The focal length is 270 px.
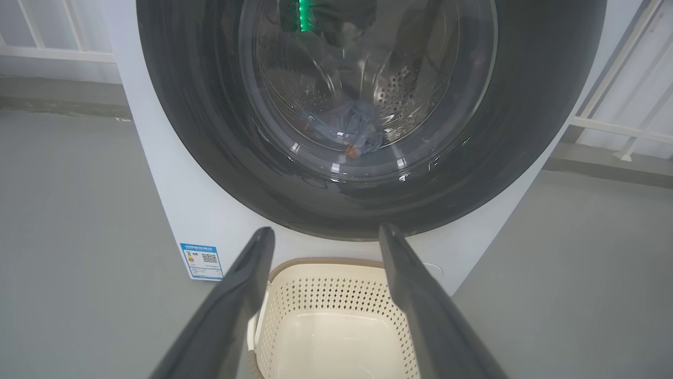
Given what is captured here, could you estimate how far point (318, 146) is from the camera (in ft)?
1.29

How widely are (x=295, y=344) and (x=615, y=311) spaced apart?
738 mm

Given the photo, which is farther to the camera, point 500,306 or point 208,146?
point 500,306

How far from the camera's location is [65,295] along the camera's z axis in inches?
19.47

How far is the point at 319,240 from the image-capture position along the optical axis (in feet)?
1.55

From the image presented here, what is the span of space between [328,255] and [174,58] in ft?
1.24

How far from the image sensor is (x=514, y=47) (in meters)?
0.27

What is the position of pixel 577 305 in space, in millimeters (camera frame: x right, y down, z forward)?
(560, 270, 600)

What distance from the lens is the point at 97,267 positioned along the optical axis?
55.3cm

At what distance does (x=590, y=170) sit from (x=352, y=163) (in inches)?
55.86

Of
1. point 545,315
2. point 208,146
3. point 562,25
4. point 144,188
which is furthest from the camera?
point 144,188

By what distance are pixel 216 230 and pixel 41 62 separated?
1267 millimetres

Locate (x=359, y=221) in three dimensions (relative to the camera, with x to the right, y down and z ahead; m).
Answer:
(0.033, 0.047, 0.393)

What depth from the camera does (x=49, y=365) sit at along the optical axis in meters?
0.40

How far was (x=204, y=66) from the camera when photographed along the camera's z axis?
11.29 inches

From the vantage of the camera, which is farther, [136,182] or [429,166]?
[136,182]

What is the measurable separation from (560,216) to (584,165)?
1.795ft

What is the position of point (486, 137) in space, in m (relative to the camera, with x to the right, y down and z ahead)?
(0.183, -0.063, 0.321)

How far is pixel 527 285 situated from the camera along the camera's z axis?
63.3 centimetres

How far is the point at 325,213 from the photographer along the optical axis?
0.39 m

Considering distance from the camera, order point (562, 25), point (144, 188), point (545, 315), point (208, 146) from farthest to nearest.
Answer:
point (144, 188)
point (545, 315)
point (208, 146)
point (562, 25)

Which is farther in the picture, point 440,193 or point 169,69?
point 440,193

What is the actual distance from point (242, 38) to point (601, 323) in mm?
881
